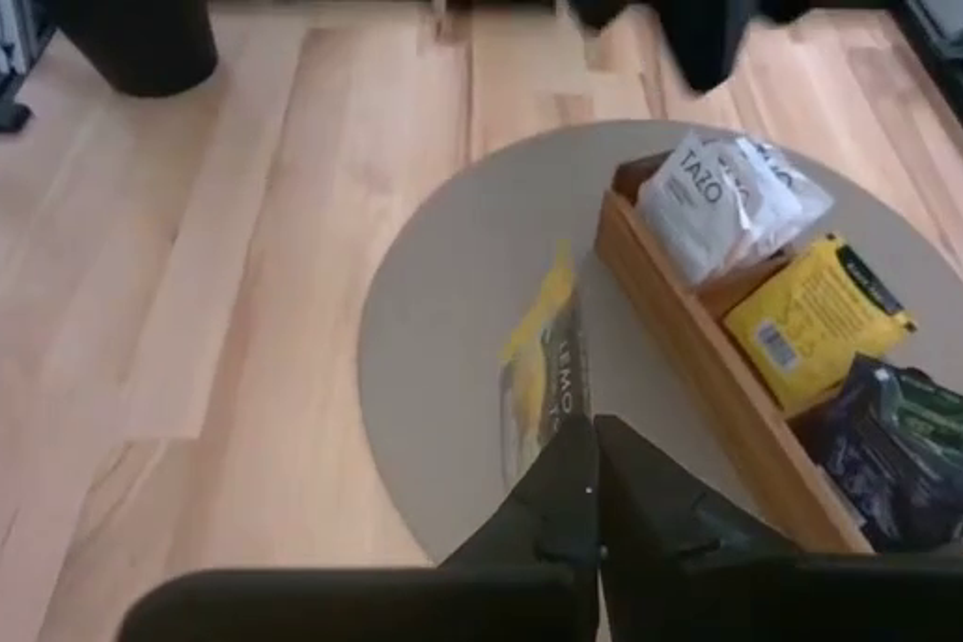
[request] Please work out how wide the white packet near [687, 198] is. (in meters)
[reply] approx. 0.050 m
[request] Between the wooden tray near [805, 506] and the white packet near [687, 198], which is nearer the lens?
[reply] the wooden tray
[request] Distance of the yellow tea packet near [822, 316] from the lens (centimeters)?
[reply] approx. 30.5 cm
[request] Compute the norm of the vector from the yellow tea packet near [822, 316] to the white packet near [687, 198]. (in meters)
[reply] approx. 0.091 m
